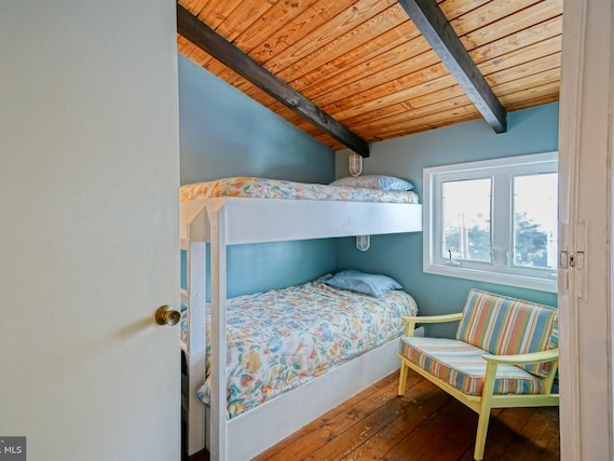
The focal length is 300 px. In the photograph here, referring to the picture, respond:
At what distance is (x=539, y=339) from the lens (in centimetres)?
190

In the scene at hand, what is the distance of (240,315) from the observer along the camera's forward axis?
215 cm

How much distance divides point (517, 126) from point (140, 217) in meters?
2.59

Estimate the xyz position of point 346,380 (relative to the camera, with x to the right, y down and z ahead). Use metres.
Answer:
(0.27, 1.03, 2.06)

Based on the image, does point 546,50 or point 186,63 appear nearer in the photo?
point 546,50

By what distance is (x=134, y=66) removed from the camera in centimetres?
78

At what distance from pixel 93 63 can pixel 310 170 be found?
2634 millimetres

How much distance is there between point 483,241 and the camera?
255 centimetres

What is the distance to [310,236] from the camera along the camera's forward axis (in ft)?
5.81

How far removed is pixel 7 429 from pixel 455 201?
116 inches

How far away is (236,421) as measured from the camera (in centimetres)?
148

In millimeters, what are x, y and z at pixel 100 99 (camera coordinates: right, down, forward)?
(-513, -325, 724)

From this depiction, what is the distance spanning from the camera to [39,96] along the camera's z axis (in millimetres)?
636

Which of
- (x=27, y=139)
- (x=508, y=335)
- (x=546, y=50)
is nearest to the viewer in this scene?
(x=27, y=139)

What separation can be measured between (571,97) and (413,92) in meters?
1.66

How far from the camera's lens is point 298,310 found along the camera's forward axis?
2.32 meters

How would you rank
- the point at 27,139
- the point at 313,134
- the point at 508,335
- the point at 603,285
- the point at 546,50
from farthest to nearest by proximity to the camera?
the point at 313,134 → the point at 508,335 → the point at 546,50 → the point at 603,285 → the point at 27,139

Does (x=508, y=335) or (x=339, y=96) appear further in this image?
(x=339, y=96)

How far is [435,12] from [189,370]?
89.0 inches

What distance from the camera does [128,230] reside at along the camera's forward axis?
0.77 m

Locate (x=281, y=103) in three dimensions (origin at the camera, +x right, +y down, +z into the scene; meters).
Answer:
(-0.23, -1.12, 2.62)

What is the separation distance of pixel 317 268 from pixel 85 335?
2.76 m

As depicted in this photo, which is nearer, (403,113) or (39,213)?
(39,213)
